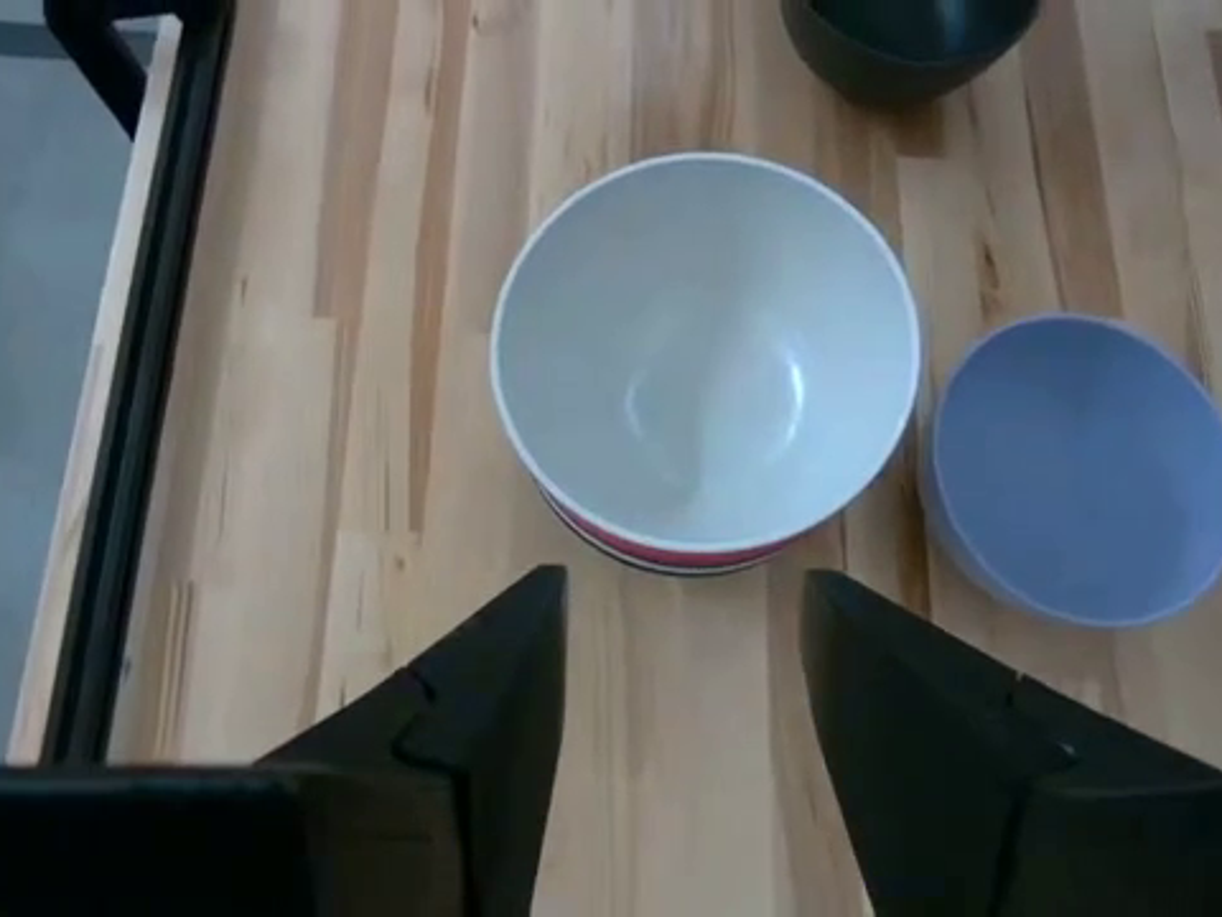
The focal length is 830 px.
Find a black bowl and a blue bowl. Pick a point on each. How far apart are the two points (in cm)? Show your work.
Black bowl: pixel (887, 64), depth ≈ 43.9 cm
Blue bowl: pixel (1080, 462), depth ≈ 43.3 cm
Gap in the image plane ≈ 23.5 cm
Depth gap = 43.9 − 43.3 = 0.6 cm
Distance = √(gap in the image plane² + depth gap²) = √(23.5² + 0.6²) = 23.5 cm
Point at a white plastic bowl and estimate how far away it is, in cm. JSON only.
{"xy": [706, 342], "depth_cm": 33.9}
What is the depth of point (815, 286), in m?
0.32
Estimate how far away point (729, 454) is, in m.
0.33
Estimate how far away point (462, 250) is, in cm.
47.4
